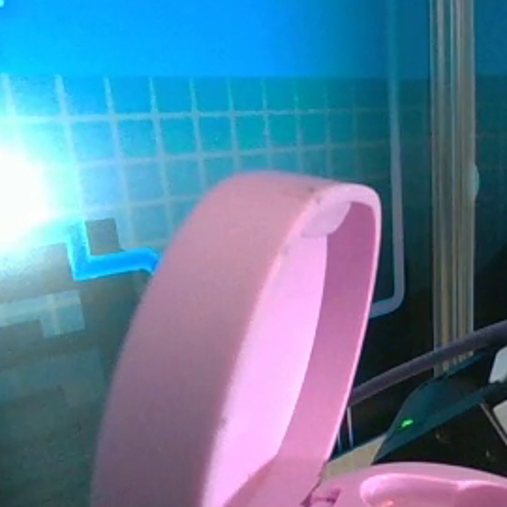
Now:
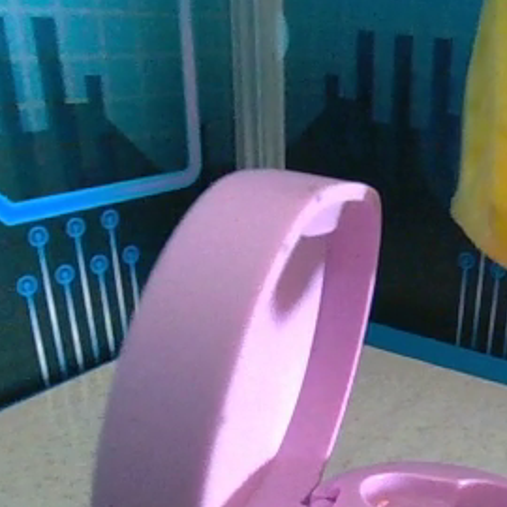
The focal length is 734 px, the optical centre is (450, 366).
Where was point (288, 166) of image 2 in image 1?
[477, 289]
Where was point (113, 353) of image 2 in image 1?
hidden
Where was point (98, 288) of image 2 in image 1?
hidden
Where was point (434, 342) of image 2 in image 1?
out of view
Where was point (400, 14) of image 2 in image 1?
out of view
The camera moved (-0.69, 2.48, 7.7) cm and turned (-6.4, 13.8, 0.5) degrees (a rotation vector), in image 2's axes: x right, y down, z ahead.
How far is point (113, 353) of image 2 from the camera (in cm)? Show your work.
In image 1: hidden, so can't triangulate
Depth ≈ 71.9 cm
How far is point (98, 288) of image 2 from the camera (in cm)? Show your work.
In image 1: hidden, so can't triangulate
Depth ≈ 68.4 cm
